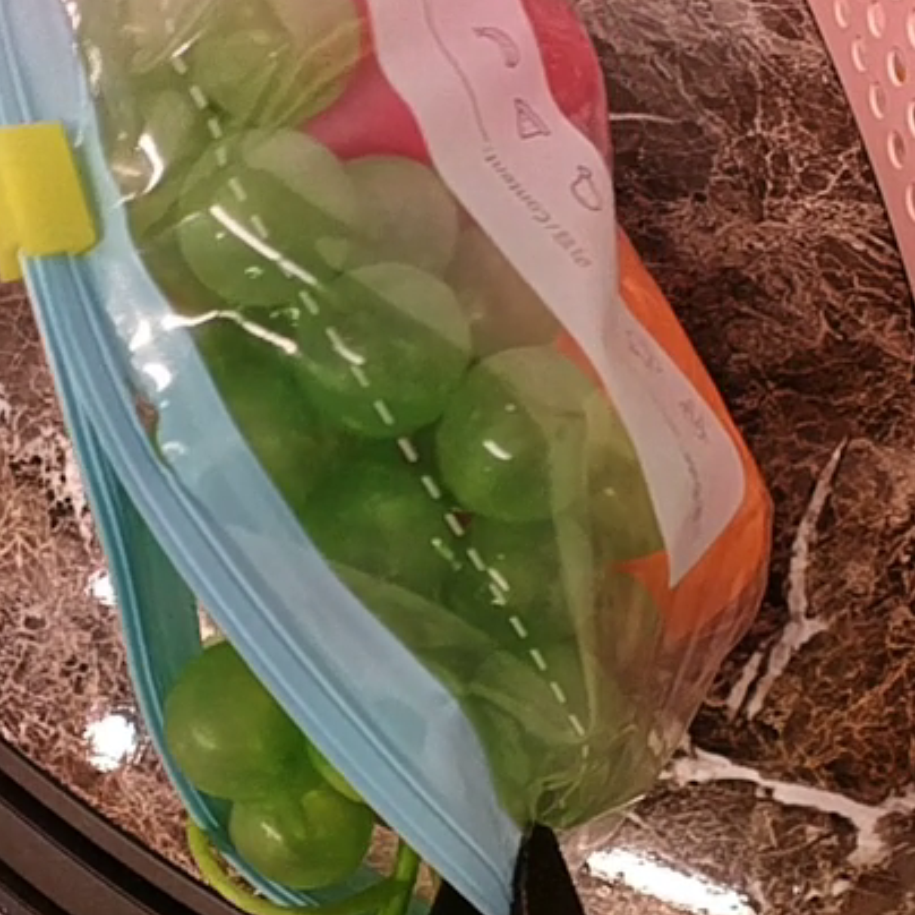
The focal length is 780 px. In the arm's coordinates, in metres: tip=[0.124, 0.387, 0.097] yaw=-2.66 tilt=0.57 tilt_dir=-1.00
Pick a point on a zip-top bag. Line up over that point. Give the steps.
Zip-top bag: pixel (481, 261)
Spot straight below the gripper: (527, 729)
Error right in the picture ≈ -0.001 m
Error up in the picture ≈ 0.073 m
Picture right, in the arm's axes = (cos(yaw), sin(yaw)) = (cos(-2.66), sin(-2.66)) = (-0.886, -0.463)
Picture up, in the arm's axes = (-sin(yaw), cos(yaw)) = (0.463, -0.886)
Move = error right * picture right + error up * picture up = -0.001 * (-0.886, -0.463) + 0.073 * (0.463, -0.886) = (0.035, -0.064) m
Target = tip + move = (0.124, 0.387) + (0.035, -0.064) = (0.159, 0.323) m
Length of the move = sqrt(0.035^2 + (-0.064)^2) = 0.073 m
Already lined up (within 0.02 m)? 0.073 >= 0.02, so no
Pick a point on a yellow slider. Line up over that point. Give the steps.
Yellow slider: pixel (35, 198)
Spot straight below the gripper: (527, 729)
Error right in the picture ≈ -0.038 m
Error up in the picture ≈ 0.070 m
Picture right, in the arm's axes = (cos(yaw), sin(yaw)) = (cos(-2.66), sin(-2.66)) = (-0.886, -0.463)
Picture up, in the arm's axes = (-sin(yaw), cos(yaw)) = (0.463, -0.886)
Move = error right * picture right + error up * picture up = -0.038 * (-0.886, -0.463) + 0.070 * (0.463, -0.886) = (0.066, -0.044) m
Target = tip + move = (0.124, 0.387) + (0.066, -0.044) = (0.190, 0.343) m
Length of the move = sqrt(0.066^2 + (-0.044)^2) = 0.079 m
Already lined up (within 0.02 m)? 0.079 >= 0.02, so no
